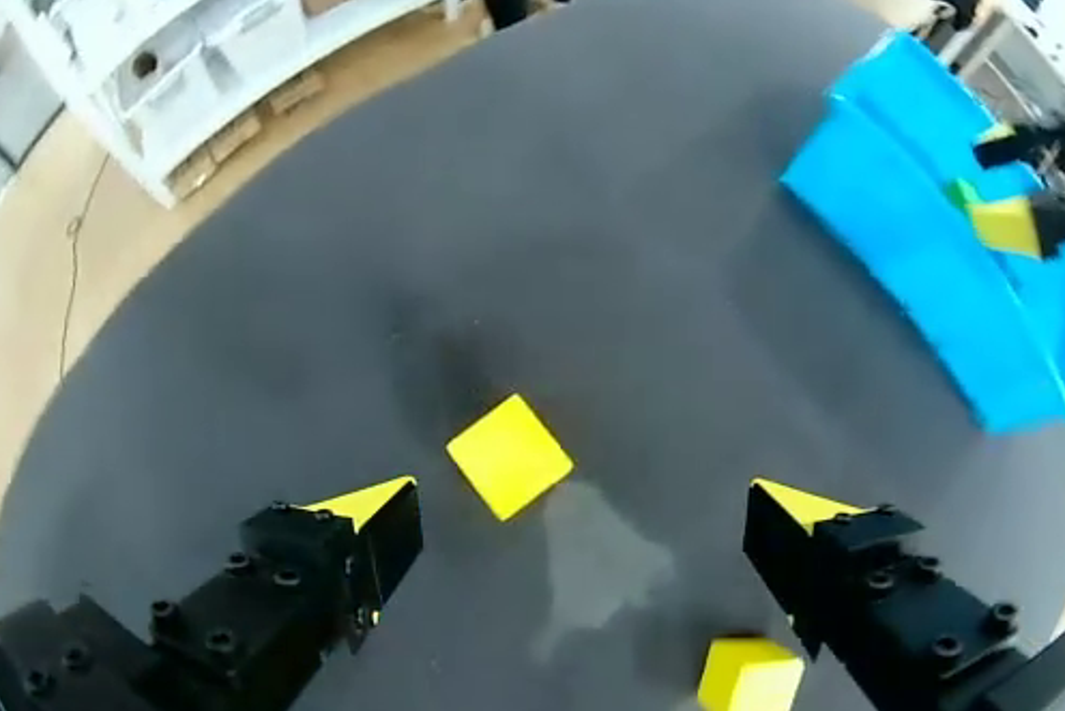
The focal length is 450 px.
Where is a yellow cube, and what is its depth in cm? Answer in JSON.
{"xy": [509, 456], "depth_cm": 14.0}
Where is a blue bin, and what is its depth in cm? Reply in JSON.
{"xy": [907, 226], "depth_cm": 17.9}
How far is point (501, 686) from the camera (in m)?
0.135
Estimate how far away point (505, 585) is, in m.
0.150
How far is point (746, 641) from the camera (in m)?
0.147
